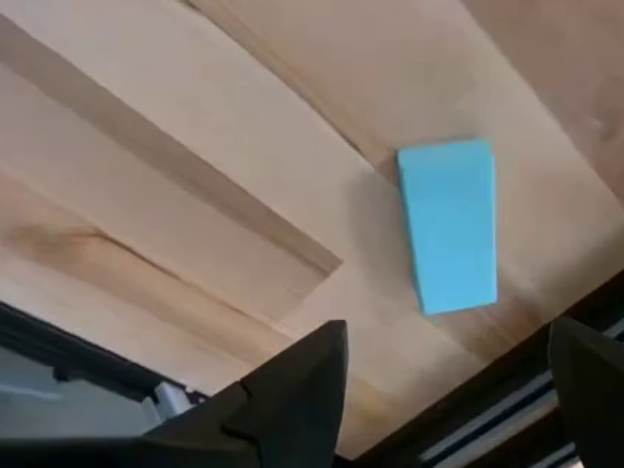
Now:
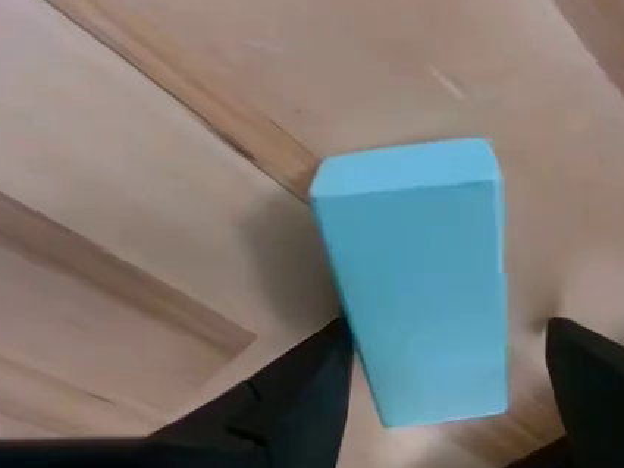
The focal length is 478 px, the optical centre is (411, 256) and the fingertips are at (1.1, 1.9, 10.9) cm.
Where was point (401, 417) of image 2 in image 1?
[433, 304]
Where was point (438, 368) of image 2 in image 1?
[456, 270]
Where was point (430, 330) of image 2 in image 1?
[454, 245]
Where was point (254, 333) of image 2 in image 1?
[342, 259]
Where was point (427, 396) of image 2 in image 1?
[450, 291]
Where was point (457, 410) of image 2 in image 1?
[467, 300]
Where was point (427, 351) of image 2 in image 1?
[452, 258]
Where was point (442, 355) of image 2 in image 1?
[460, 261]
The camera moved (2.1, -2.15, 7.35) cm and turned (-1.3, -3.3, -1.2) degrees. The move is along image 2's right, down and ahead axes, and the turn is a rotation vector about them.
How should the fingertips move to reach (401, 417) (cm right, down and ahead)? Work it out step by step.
Same point in image 1: (433, 304)
Lens distortion: small
With the camera's turn undone = (433, 304) rotated by (1.3, 3.3, 1.2) degrees = (460, 294)
Disparity in y = 294 − 417 = -123 px
Pixels from centre = 294 − 256 = 38 px
Depth = (focal length × move down − pixels from centre × move ahead) ÷ disparity = (478 × (-2.15) − 38 × 7.35) ÷ (-123) = (-1027.7 − 279.3) ÷ (-123) = -1307 ÷ (-123) = 10.6 cm
Right of the camera = (x − centre x) × depth ÷ focal length = (401 − 411) × 10.6 ÷ 478 = -0.2 cm
Down from the camera = (y − centre y) × depth ÷ focal length = (417 − 256) × 10.6 ÷ 478 = 3.6 cm
From the fingertips = (right, down, depth) − fingertips = (-0.2, 3.6, 10.6) − (1.1, 1.9, 10.9) = (-1.3, 1.7, -0.3) cm
Between the fingers? maybe
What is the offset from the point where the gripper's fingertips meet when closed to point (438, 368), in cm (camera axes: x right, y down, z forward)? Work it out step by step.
Same point in image 1: (456, 270)
Lens distortion: small
With the camera's turn undone = (456, 270) rotated by (1.3, 3.3, 1.2) degrees = (484, 260)
Disparity in y = 260 − 368 = -108 px
Pixels from centre = 260 − 256 = 4 px
Depth = (focal length × move down − pixels from centre × move ahead) ÷ disparity = (478 × (-2.15) − 4 × 7.35) ÷ (-108) = (-1027.7 − 29.4) ÷ (-108) = -1057.1 ÷ (-108) = 9.8 cm
Right of the camera = (x − centre x) × depth ÷ focal length = (438 − 411) × 9.8 ÷ 478 = 0.6 cm
Down from the camera = (y − centre y) × depth ÷ focal length = (368 − 256) × 9.8 ÷ 478 = 2.3 cm
From the fingertips = (right, down, depth) − fingertips = (0.6, 2.3, 9.8) − (1.1, 1.9, 10.9) = (-0.5, 0.4, -1.1) cm
Between the fingers? yes
